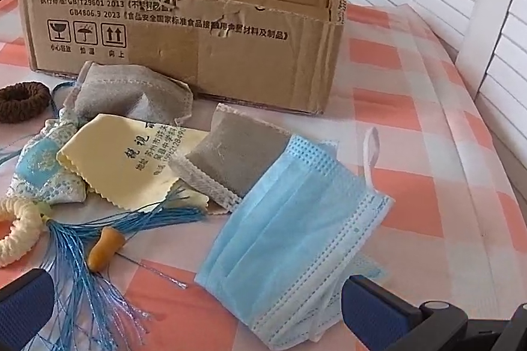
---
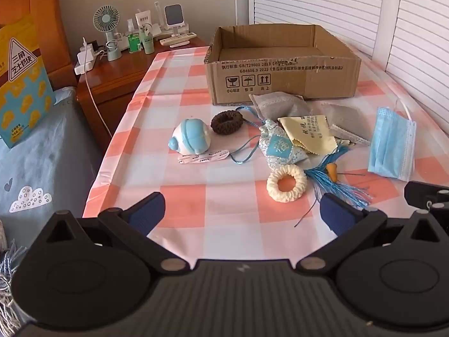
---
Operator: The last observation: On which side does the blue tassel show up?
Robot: right
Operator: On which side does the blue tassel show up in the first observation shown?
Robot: left
